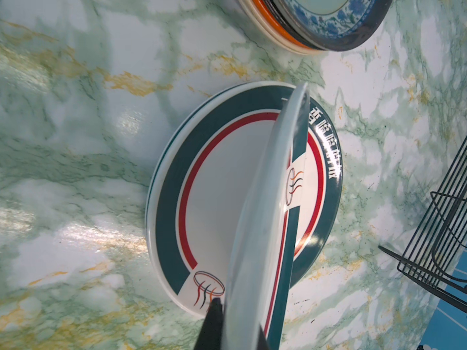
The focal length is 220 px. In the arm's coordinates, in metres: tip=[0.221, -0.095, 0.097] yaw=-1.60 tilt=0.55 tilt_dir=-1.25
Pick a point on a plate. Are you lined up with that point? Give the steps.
Plate: pixel (190, 218)
Going straight down, the gripper lands at: (177, 240)
Error right in the picture ≈ 0.011 m
Error up in the picture ≈ 0.011 m
Picture right, in the arm's axes = (cos(yaw), sin(yaw)) = (cos(-1.60), sin(-1.60)) = (-0.029, -1.000)
Picture up, in the arm's axes = (-sin(yaw), cos(yaw)) = (1.000, -0.029)
Move = error right × picture right + error up × picture up = 0.011 × (-0.029, -1.000) + 0.011 × (1.000, -0.029) = (0.011, -0.011) m
New position = tip + move = (0.221, -0.095) + (0.011, -0.011) = (0.232, -0.106) m
Distance to move = √(0.011² + (-0.011)²) = 0.016 m
Lined up (within 0.02 m)? 0.016 < 0.02, so yes
